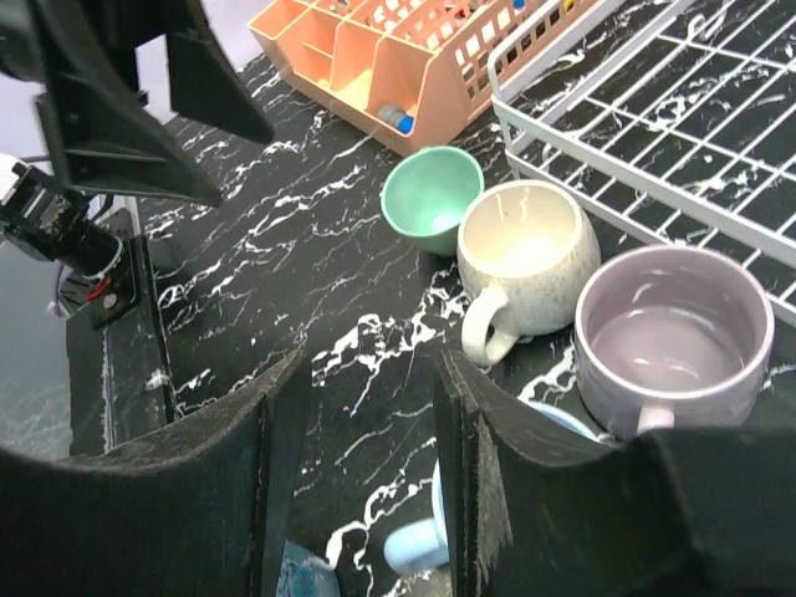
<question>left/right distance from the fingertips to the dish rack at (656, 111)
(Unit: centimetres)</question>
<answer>It comes to 23.8 centimetres to the right.</answer>
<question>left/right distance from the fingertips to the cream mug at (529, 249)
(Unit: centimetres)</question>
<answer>It comes to 10.3 centimetres to the right.</answer>
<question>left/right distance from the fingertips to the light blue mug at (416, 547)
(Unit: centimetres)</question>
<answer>It comes to 1.7 centimetres to the right.</answer>
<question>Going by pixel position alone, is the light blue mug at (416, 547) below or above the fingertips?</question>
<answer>In the shot, the light blue mug at (416, 547) is below the fingertips.</answer>
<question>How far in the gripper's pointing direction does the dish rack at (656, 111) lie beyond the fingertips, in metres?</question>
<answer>0.312 metres in the pointing direction.</answer>
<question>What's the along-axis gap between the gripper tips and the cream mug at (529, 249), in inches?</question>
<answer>It's 6.6 inches.</answer>
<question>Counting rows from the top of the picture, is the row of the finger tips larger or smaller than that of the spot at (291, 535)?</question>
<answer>The row number is smaller for the finger tips.</answer>
